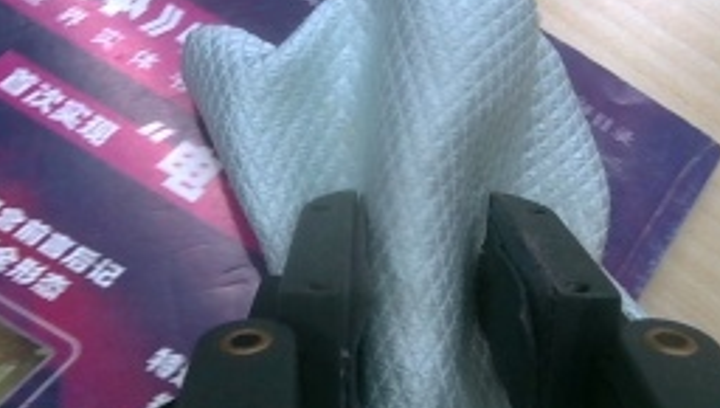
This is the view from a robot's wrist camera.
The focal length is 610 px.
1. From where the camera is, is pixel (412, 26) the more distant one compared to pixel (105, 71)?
No.
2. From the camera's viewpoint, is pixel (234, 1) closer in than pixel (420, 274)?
No.
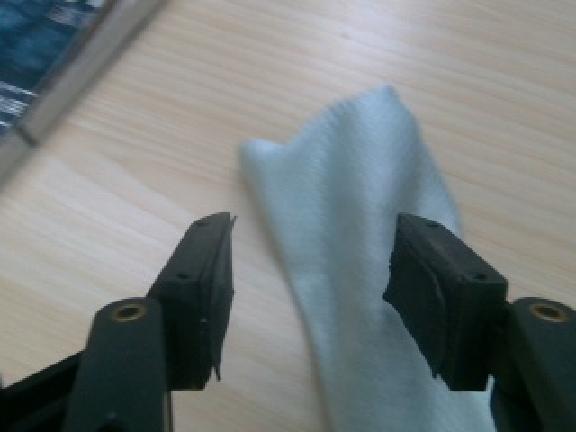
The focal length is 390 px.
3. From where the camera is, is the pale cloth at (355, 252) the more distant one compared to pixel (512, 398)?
Yes.
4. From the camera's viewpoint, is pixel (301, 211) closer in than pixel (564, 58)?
Yes.
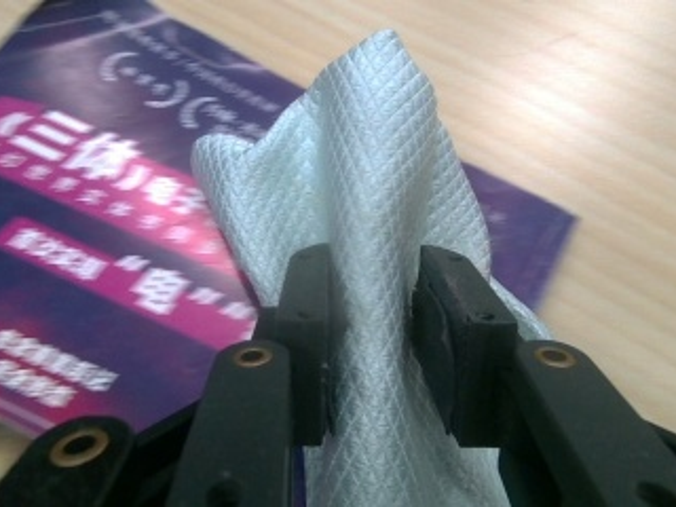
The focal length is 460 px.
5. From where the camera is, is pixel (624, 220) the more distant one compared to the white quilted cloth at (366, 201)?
Yes.
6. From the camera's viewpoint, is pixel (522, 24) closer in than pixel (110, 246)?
No.
